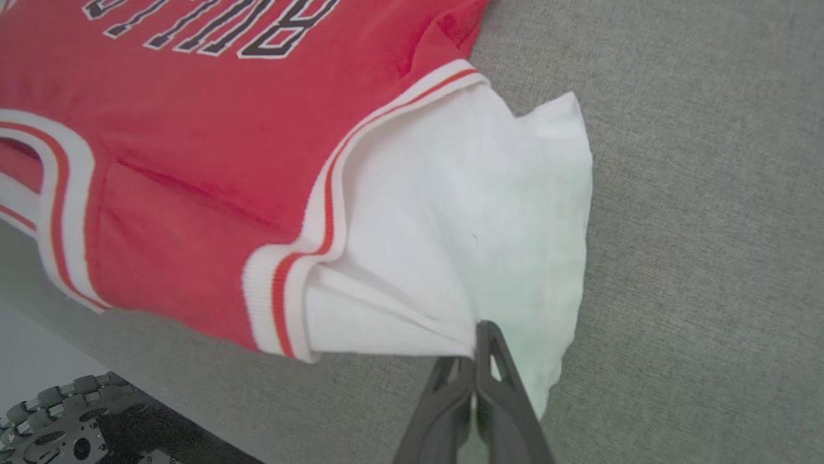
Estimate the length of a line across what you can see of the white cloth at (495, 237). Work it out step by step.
Physical size ≈ 9.3 cm
Opposite edges: (344, 193), (584, 264)
Size in pixels = √((584 − 344)² + (264 − 193)²) = 250 px
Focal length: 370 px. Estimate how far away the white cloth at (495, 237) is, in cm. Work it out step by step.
Depth = focal length × physical size / size in pixels = 370 × 9.3 / 250 = 13.8 cm
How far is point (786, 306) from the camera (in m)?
0.15
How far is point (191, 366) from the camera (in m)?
0.19
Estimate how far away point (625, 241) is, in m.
0.16
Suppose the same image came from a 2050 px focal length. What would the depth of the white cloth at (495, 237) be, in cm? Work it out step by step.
Depth = focal length × physical size / size in pixels = 2050 × 9.3 / 250 = 76.3 cm
